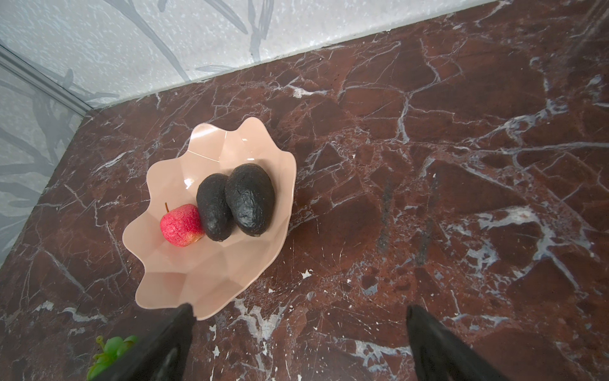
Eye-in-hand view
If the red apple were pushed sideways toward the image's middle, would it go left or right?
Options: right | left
right
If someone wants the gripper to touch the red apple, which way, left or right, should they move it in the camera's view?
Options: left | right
left
